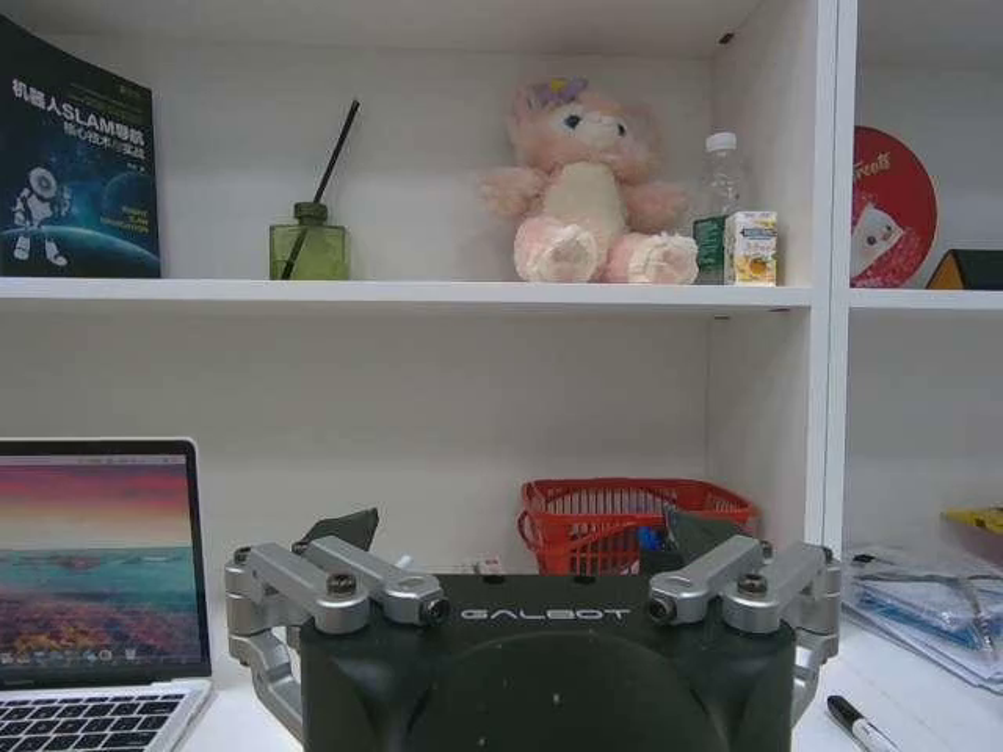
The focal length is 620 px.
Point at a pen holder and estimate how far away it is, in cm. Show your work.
Location: (322, 257)
Opposite edges: (270, 241), (345, 241)
Size in pixels = 345 - 270 = 75 px
True size: about 9.0 cm
Depth = focal length * true size / size in pixels = 620 * 9.0 / 75 = 74.4 cm
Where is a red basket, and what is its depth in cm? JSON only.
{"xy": [580, 525], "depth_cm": 63.6}
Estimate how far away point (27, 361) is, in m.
0.76
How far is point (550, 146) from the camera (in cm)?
69.9
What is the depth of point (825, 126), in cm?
56.9
